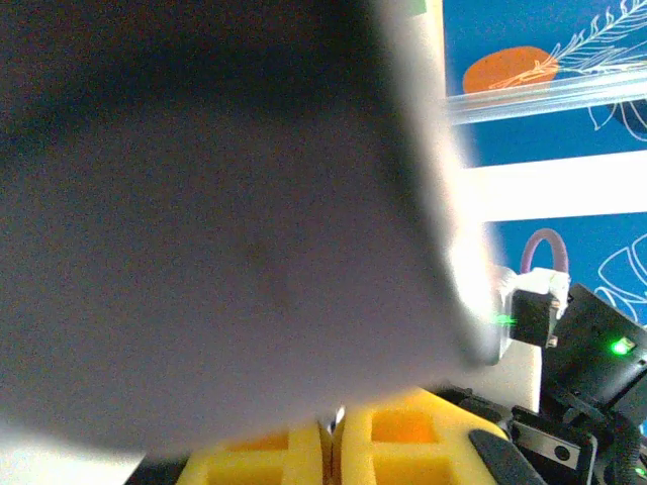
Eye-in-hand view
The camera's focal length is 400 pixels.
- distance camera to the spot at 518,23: 0.61 metres
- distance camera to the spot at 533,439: 0.18 metres
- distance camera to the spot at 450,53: 0.67 metres
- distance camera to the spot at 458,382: 0.20 metres
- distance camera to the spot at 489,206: 0.74 metres
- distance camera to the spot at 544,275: 0.19 metres
